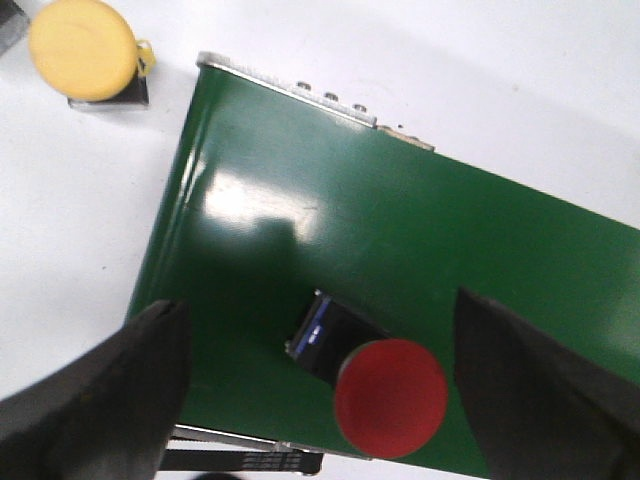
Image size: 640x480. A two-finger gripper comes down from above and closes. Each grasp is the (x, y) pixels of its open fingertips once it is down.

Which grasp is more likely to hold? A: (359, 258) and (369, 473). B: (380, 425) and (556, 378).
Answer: A

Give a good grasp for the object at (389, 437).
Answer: [[306, 427], [423, 312]]

